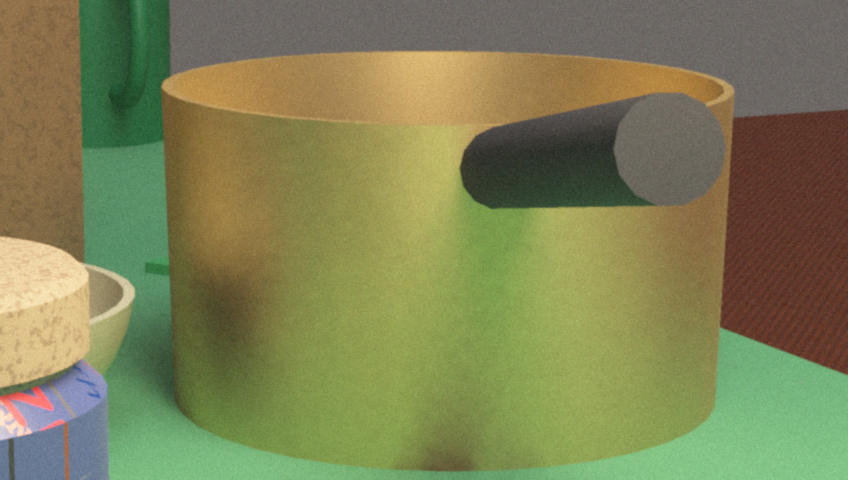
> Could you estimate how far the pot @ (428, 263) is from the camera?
59.7 centimetres
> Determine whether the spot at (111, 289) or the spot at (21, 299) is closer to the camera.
the spot at (21, 299)
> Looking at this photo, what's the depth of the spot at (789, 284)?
428.3 centimetres
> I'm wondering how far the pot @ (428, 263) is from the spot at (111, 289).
10.1 centimetres
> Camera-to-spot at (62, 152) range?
83.2 centimetres
